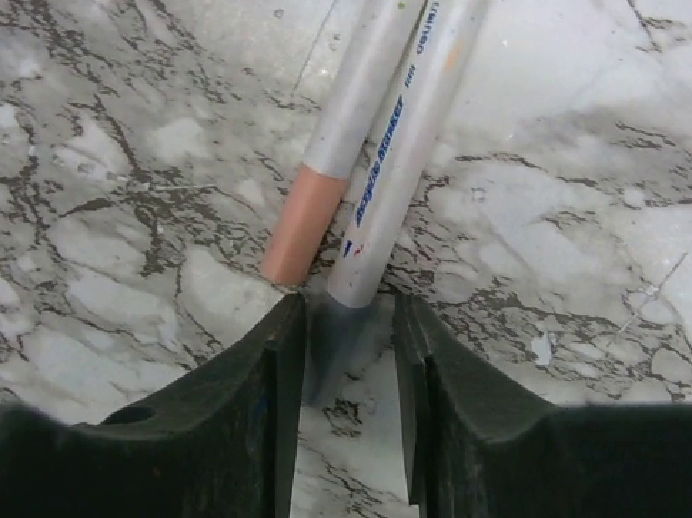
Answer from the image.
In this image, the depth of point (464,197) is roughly 14 cm.
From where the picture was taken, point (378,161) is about 14 cm away.
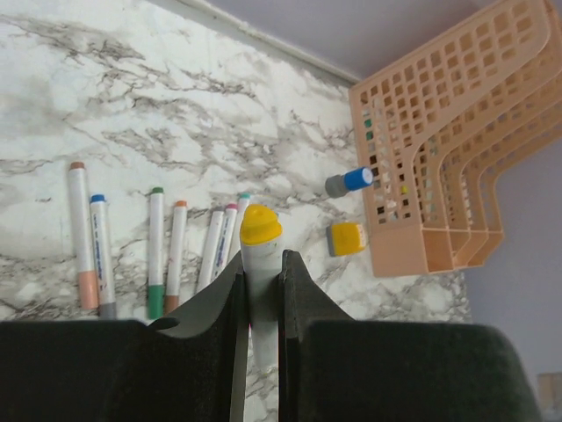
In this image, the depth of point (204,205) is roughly 37 cm.
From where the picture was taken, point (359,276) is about 51 cm away.
